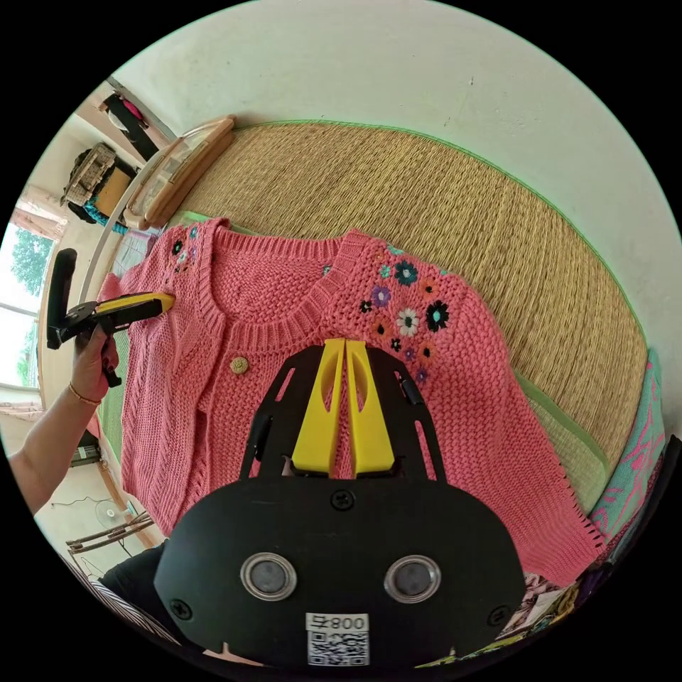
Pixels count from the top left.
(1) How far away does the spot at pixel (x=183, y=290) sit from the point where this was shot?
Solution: ~7.9in
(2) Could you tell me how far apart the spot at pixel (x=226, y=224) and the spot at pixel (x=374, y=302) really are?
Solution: ~9.0in
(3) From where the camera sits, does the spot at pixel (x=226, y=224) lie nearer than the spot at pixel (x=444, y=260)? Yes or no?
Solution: No
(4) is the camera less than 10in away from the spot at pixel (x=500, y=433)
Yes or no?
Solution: Yes
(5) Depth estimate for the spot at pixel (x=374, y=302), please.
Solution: ~6.4in
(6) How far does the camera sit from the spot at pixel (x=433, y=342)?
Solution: ~6.1in
